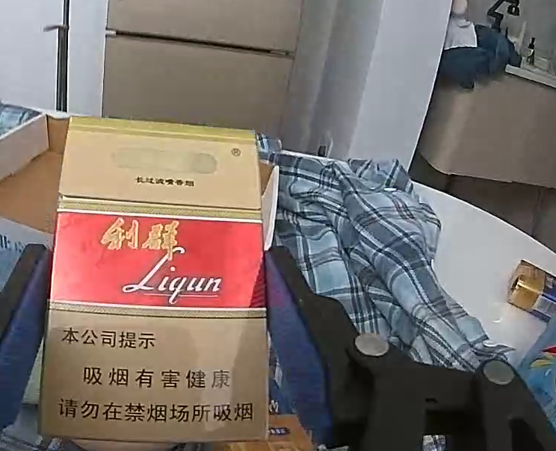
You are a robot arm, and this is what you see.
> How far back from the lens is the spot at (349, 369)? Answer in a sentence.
The estimated depth of the spot at (349, 369) from the camera is 8.3 cm.
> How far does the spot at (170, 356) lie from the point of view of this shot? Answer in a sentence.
Along the camera's viewing axis, the spot at (170, 356) is 10.5 cm out.
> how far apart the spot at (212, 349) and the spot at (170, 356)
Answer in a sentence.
Between the spot at (212, 349) and the spot at (170, 356), the distance is 1.0 cm.
